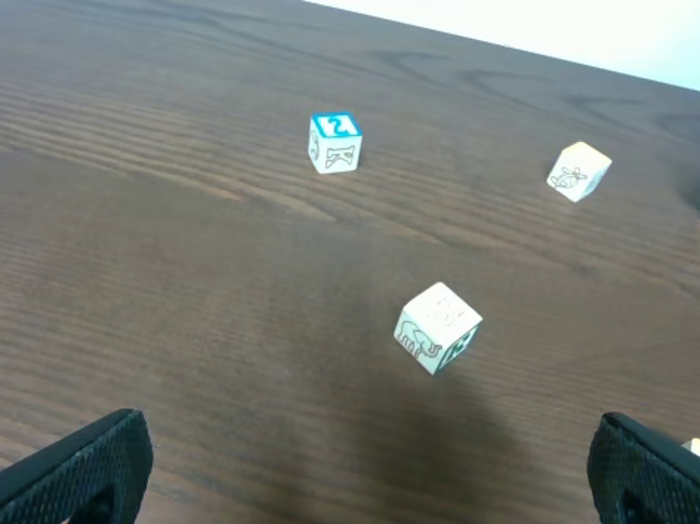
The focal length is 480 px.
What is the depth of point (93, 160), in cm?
31.6
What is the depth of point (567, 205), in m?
0.367
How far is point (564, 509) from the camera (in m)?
0.216
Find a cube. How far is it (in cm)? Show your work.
Location: (437, 326)
Opposite edges: (410, 352), (461, 301)
Apparent span = √((461 - 410)² + (352 - 301)²) = 72 px
Real span ≈ 3.7 cm
Distance = focal length × real span / apparent span = 480 × 3.7 / 72 = 24.7 cm
